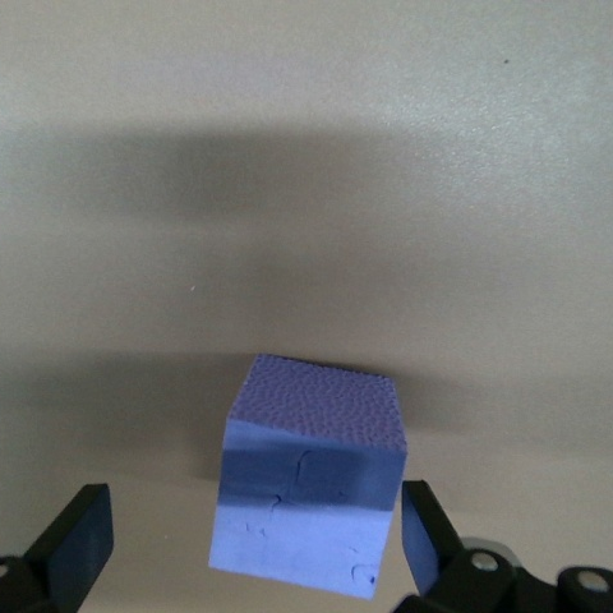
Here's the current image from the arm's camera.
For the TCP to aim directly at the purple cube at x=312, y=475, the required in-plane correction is 0.7 inches to the right and 0.2 inches up.
